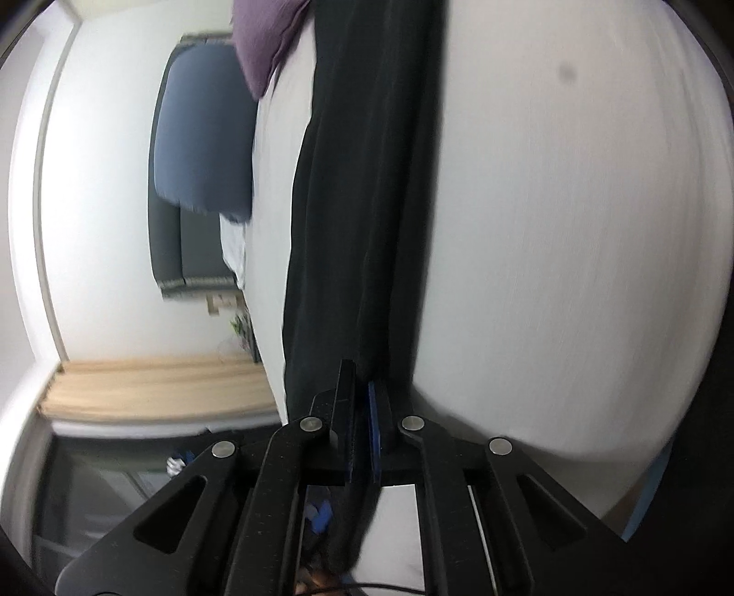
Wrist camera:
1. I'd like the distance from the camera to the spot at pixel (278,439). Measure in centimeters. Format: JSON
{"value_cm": 7.2}
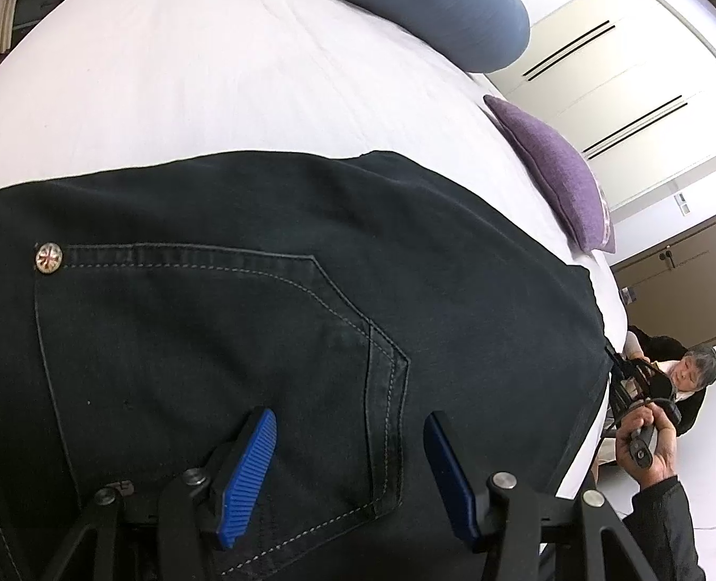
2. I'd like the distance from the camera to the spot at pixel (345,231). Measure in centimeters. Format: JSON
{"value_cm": 16.7}
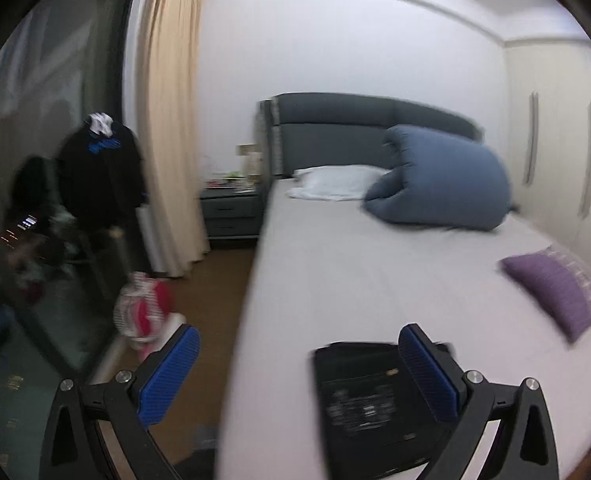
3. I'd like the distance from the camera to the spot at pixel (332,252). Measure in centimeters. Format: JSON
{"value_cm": 76.9}
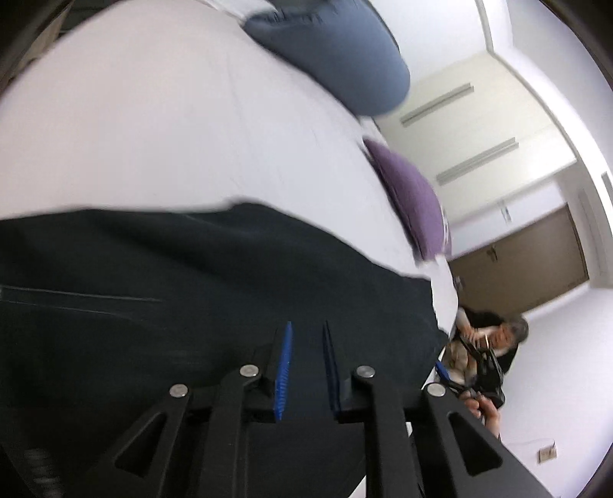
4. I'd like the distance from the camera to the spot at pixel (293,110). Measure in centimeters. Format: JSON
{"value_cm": 40.1}
